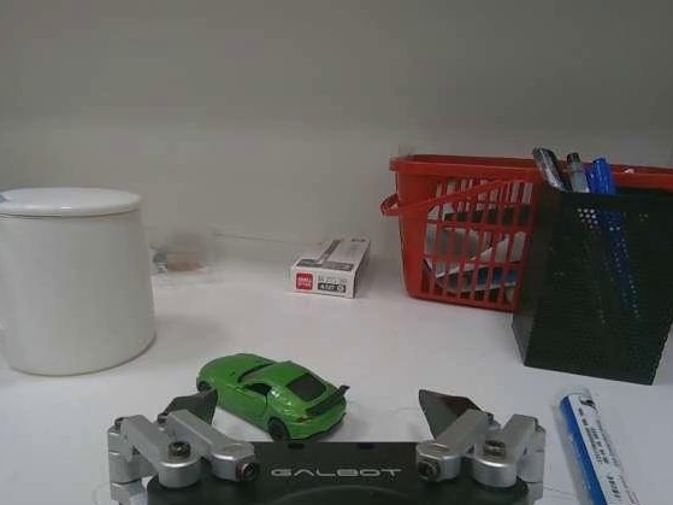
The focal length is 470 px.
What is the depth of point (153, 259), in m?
0.458
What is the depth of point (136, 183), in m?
0.657
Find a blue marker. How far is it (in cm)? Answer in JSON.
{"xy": [606, 483], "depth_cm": 17.5}
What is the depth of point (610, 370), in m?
0.282
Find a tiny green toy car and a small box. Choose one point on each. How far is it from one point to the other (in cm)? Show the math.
Tiny green toy car: at (275, 394), depth ≈ 21.5 cm
Small box: at (330, 265), depth ≈ 42.5 cm
Difference across the image ≈ 8.1 cm
Depth difference = 42.5 - 21.5 = 21.0 cm
Distance = √(difference across the image² + depth difference²) = √(8.1² + 21.0²) = 22.5 cm
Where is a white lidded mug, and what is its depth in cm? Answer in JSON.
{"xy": [68, 277], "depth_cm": 25.0}
